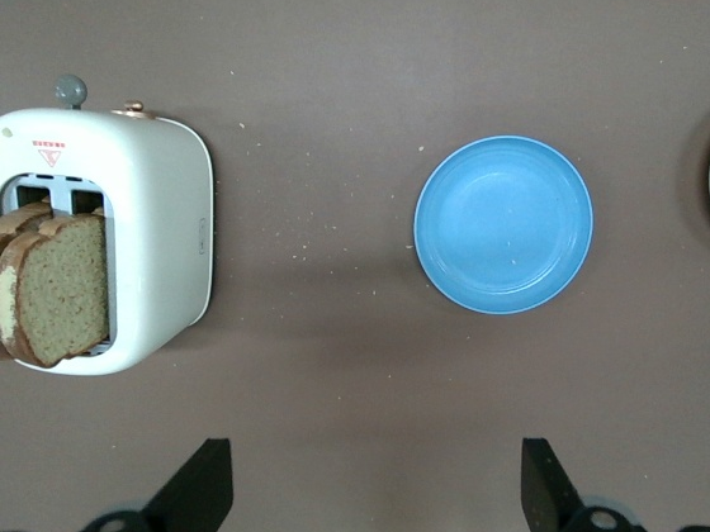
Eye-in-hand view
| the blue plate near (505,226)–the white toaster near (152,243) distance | 35.8 centimetres |
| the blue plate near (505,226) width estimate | 20.1 centimetres |
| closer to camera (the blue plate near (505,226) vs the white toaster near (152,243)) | The white toaster |
